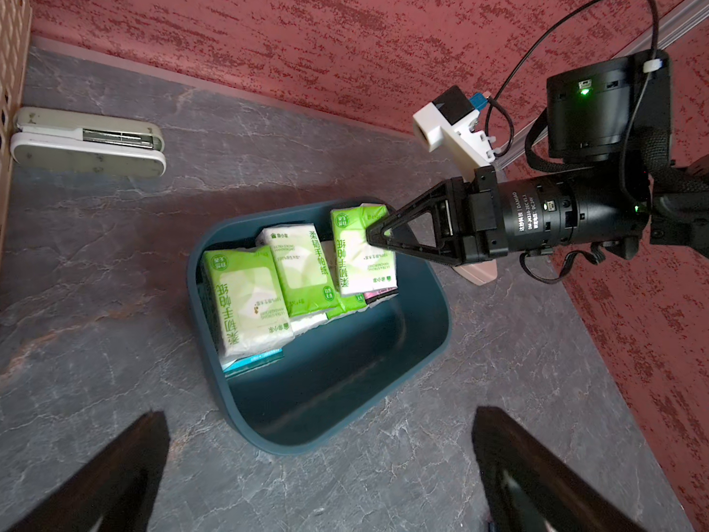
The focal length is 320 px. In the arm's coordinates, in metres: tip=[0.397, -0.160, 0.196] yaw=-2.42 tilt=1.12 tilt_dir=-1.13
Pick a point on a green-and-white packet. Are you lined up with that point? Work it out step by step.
Green-and-white packet: pixel (363, 256)
Where the gripper would land if it went straight down: (194, 451)
Gap right in the image ≈ 0.111 m
Gap up in the image ≈ 0.146 m
Image right, in the arm's axes = (cos(yaw), sin(yaw)) = (cos(-2.42), sin(-2.42)) = (-0.751, -0.661)
Image up, in the arm's axes = (-sin(yaw), cos(yaw)) = (0.661, -0.751)
Move = gap right × image right + gap up × image up = 0.111 × (-0.751, -0.661) + 0.146 × (0.661, -0.751) = (0.013, -0.183) m
Target = tip + move = (0.397, -0.160) + (0.013, -0.183) = (0.410, -0.343) m
Distance to move = √(0.013² + (-0.183)²) = 0.183 m
Lined up (within 0.02 m)? 0.183 ≥ 0.02, so no
